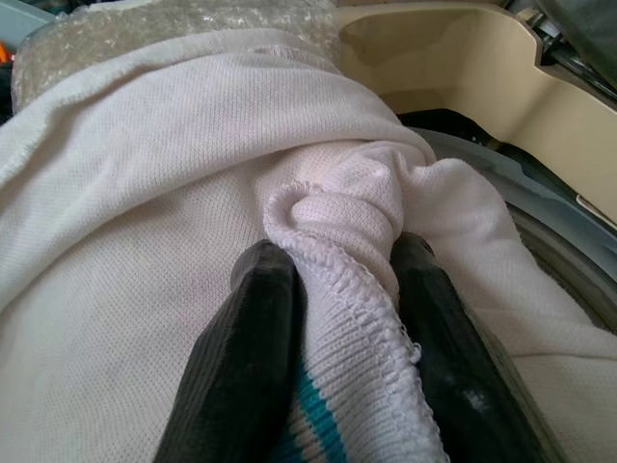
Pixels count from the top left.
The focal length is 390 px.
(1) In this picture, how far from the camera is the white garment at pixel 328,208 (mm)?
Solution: 80
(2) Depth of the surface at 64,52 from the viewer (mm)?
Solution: 162
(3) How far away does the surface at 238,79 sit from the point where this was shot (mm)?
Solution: 110
